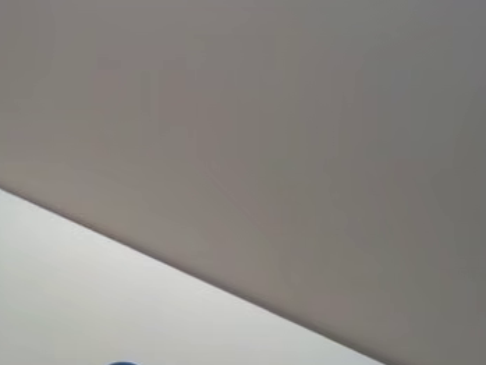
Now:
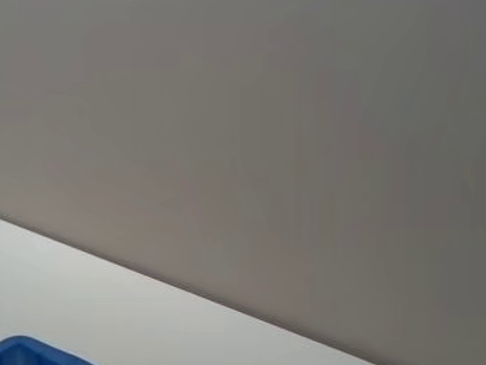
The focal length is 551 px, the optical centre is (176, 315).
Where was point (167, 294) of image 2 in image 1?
[252, 315]
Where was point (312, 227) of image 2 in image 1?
[422, 258]
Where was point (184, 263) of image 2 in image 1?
[271, 284]
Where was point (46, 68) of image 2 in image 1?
[140, 73]
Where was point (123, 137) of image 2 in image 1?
[217, 148]
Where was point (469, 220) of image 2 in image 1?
out of view
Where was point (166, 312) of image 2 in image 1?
[253, 335]
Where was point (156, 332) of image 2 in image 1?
[245, 356]
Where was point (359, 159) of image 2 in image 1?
out of view
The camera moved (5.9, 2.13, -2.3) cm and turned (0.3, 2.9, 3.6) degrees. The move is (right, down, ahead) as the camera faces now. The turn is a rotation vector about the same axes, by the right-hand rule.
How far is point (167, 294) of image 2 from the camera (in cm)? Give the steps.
Same point in image 1: (252, 315)
Lens distortion: small
Corrected for the turn = (252, 315) rotated by (-0.3, -2.9, -3.6) degrees = (224, 314)
Disparity in x = 224 - 167 = 57 px
Pixels from centre = 224 - 176 = 48 px
Depth = (focal length * move right - pixels from centre * move ahead) / disparity = (551 * 5.9 - 48 * (-2.3)) / 57 = (3250.9 - (-110.4)) / 57 = 3361.3 / 57 = 59.0 cm
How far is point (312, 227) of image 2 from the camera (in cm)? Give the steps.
Same point in image 1: (422, 258)
Lens distortion: small
Corrected for the turn = (422, 258) rotated by (-0.3, -2.9, -3.6) degrees = (385, 248)
Disparity in x = 385 - 312 = 73 px
Pixels from centre = 385 - 176 = 209 px
Depth = (focal length * move right - pixels from centre * move ahead) / disparity = (551 * 5.9 - 209 * (-2.3)) / 73 = (3250.9 - (-480.7)) / 73 = 3731.6 / 73 = 51.1 cm
